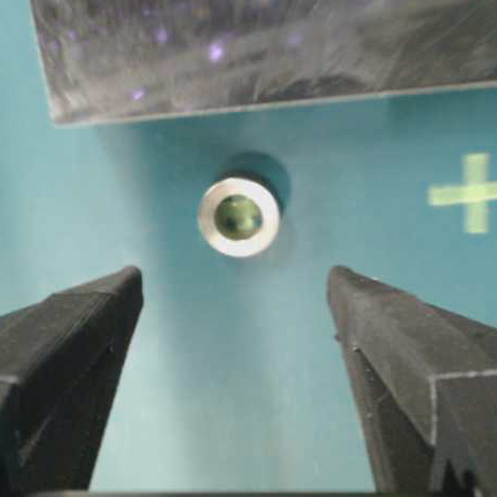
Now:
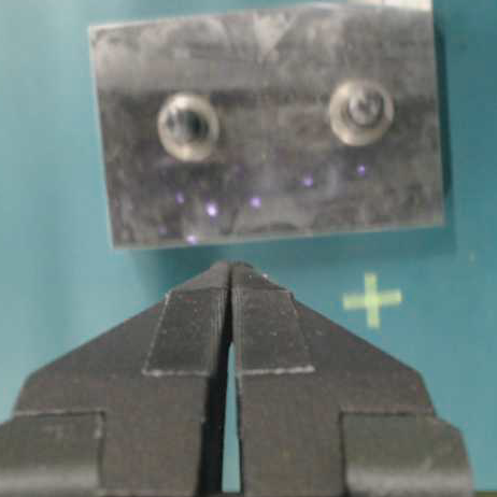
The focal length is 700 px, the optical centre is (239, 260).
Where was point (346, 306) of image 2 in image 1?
[435, 201]
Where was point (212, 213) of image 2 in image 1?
[216, 58]
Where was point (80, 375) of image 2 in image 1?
on the gripper
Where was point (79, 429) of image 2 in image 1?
on the gripper
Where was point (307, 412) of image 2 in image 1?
on the gripper
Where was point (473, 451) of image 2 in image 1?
out of view
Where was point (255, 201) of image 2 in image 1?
[291, 36]
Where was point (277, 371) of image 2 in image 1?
on the gripper
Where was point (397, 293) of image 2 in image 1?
out of view
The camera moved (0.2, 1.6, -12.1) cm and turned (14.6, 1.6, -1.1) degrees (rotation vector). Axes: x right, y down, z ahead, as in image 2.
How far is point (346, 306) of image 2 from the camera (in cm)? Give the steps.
In image 1: (435, 201)
Lens distortion: small
Corrected for the turn = (435, 201) rotated by (-14.6, -1.6, 1.1) degrees = (416, 384)
Shift in y = 384 - 306 = 78 px
Pixels from centre = 384 - 260 = 124 px
Depth = (focal length × move down - pixels from centre × move ahead) / shift = (700 × 1.6 - 124 × (-12.1)) / 78 = (1120 - (-1500.4)) / 78 = 2620.4 / 78 = 33.6 cm
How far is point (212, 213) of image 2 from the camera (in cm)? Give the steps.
In image 1: (216, 58)
Lens distortion: small
Corrected for the turn = (216, 58) rotated by (-14.6, -1.6, 1.1) degrees = (200, 241)
Shift in y = 241 - 213 = 28 px
Pixels from centre = 241 - 260 = -19 px
Depth = (focal length × move down - pixels from centre × move ahead) / shift = (700 × 1.6 - (-19) × (-12.1)) / 28 = (1120 - 229.9) / 28 = 890.1 / 28 = 31.8 cm
